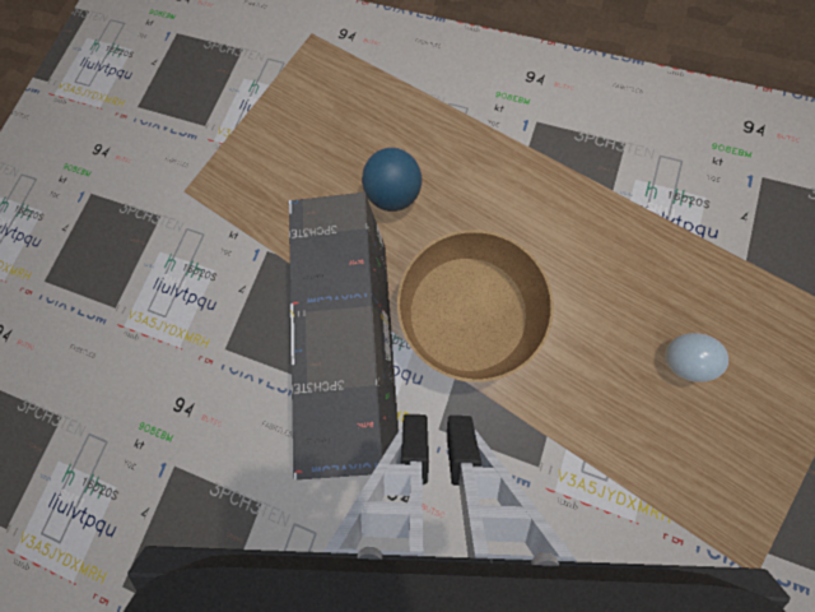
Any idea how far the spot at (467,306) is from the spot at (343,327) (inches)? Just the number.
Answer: 5.6
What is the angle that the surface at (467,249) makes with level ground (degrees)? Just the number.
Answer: 80
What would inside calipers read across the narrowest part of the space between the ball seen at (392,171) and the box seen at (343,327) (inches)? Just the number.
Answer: 1.1
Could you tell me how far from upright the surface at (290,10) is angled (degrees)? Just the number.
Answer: 90
